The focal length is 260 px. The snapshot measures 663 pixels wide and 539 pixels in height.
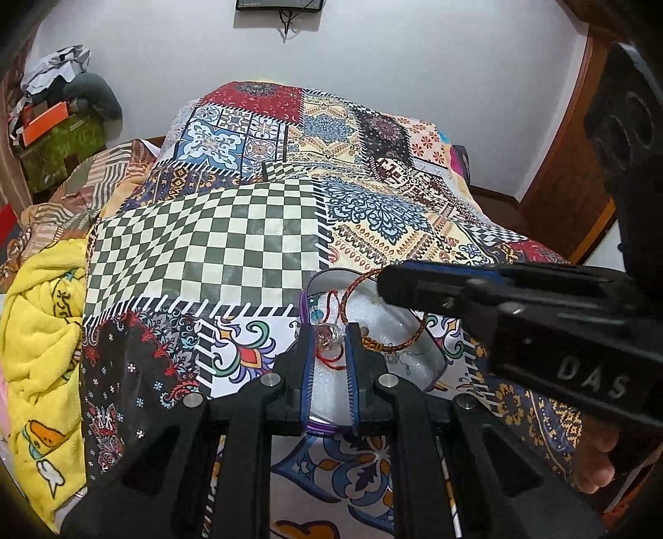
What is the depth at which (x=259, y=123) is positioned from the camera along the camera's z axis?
46.9 centimetres

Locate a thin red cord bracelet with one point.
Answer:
(329, 364)

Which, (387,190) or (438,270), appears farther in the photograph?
(387,190)

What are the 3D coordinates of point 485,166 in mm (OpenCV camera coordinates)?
(1156, -762, 1564)

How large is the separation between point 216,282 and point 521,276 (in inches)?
7.33

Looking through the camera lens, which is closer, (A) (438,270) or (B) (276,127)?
(A) (438,270)

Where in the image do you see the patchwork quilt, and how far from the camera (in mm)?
(207, 241), 180 mm

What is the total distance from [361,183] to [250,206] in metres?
0.178

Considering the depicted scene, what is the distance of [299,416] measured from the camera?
6.8 cm

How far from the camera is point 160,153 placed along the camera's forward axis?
380mm

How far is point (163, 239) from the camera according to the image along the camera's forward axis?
188mm

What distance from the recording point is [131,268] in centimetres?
17.2

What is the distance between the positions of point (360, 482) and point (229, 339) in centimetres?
11.9

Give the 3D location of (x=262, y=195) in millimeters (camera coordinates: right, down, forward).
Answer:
(-63, -65, 219)

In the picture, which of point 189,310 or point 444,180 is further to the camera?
point 444,180

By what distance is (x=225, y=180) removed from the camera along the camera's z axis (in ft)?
1.217

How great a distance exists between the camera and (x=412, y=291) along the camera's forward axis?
3.79 inches

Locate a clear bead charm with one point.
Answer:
(330,334)

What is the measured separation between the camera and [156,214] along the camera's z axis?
0.681 ft

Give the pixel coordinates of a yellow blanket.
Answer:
[42,311]

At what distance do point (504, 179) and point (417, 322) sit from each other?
2172 millimetres

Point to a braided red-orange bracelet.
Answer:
[355, 286]
